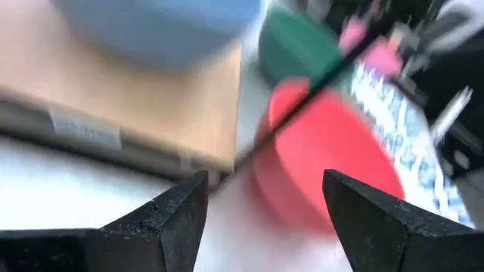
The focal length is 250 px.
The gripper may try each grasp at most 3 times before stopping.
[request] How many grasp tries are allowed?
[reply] At most 3 tries are allowed for each grasp.
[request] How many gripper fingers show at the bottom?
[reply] Two gripper fingers show at the bottom.
[request] Would the gripper have to move left or right to meet the red bowl near (325, 158)?
[reply] right
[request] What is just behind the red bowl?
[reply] A green bowl-like object is just behind the red bowl.
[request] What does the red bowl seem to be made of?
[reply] It seems to be made of plastic.
[request] Question for the scene: gripper goes 8 inches ahead in its facing direction — is the red bowl near (325, 158) still beyond it?
[reply] no
